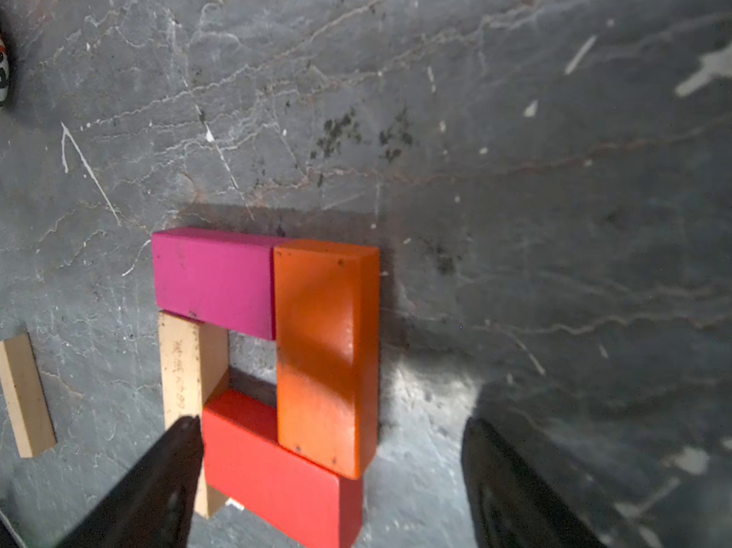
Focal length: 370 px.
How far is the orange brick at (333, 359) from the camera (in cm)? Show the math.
True size: about 3.0 cm
Edges: (278, 359), (378, 359)
Apparent size = 378 - 278 = 100 px
Depth = focal length * true size / apparent size = 370 * 3.0 / 100 = 11.1 cm
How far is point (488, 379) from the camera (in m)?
0.096
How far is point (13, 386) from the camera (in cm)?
24.7
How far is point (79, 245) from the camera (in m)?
0.205
